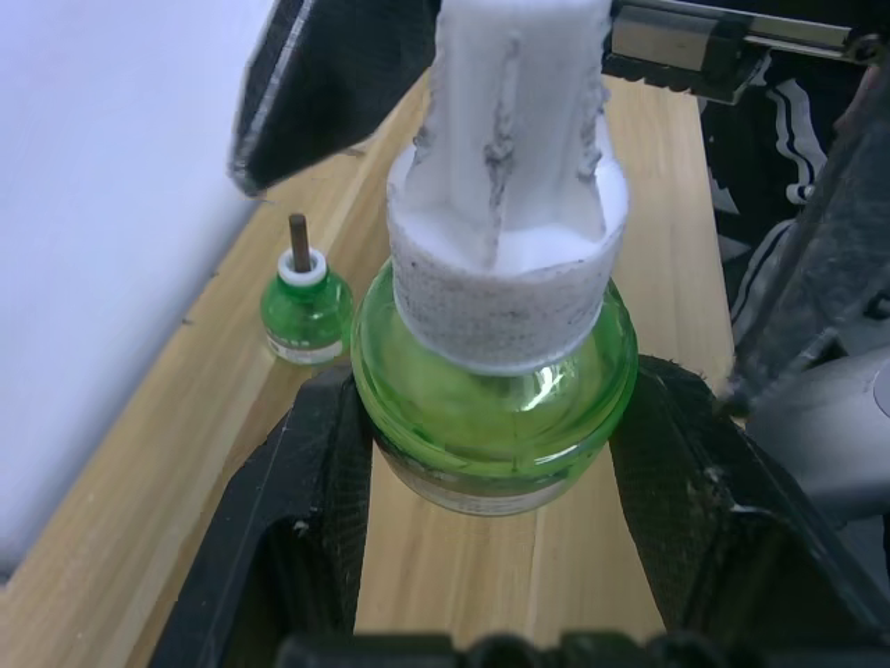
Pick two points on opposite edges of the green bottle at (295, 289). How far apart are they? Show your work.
True size ≈ 3.8 cm
Edge pixels: (266, 289), (349, 289)
Size in the image = 349 - 266 = 83 px
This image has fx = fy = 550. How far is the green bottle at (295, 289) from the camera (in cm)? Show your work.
Distance from the camera = focal length * true size / size in the image = 550 * 3.8 / 83 = 25.2 cm
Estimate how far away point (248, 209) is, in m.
0.35
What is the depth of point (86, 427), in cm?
24.6
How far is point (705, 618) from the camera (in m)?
0.06
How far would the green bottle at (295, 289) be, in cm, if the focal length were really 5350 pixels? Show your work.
Distance from the camera = focal length * true size / size in the image = 5350 * 3.8 / 83 = 244.9 cm
